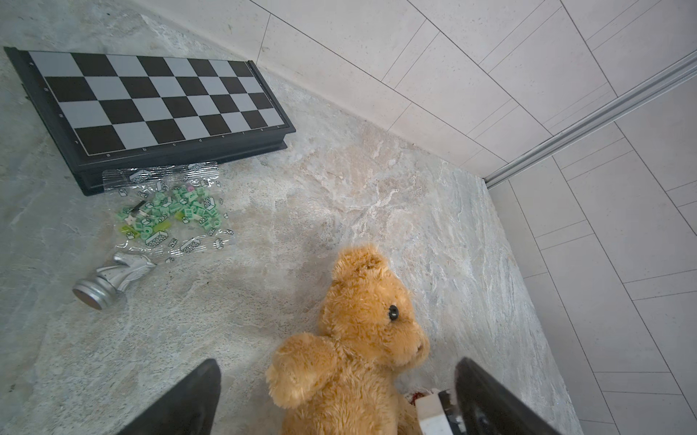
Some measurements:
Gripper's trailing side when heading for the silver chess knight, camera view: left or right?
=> right
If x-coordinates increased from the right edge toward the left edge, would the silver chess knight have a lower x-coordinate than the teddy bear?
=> no
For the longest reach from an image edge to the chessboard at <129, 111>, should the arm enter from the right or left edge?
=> right
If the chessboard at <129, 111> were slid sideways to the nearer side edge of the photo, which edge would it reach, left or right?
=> left
